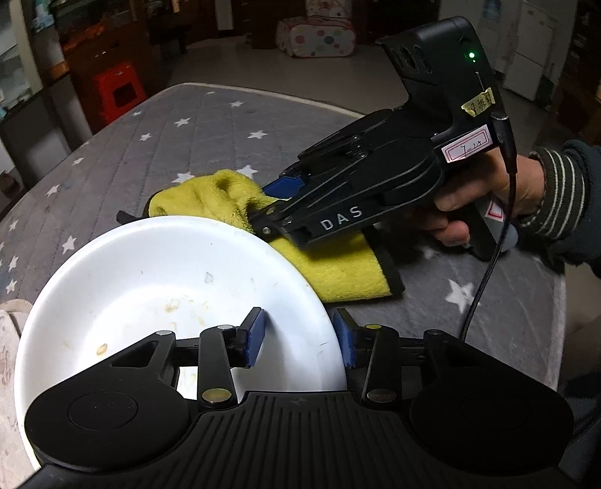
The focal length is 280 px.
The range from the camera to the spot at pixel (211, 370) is 7.2 centimeters.
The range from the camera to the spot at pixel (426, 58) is 10.3 centimeters.
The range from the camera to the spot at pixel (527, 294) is 18.4 centimeters.
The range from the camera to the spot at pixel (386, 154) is 14.0 centimeters.
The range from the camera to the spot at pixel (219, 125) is 34.4 centimeters.
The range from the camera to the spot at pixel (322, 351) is 12.0 centimeters.
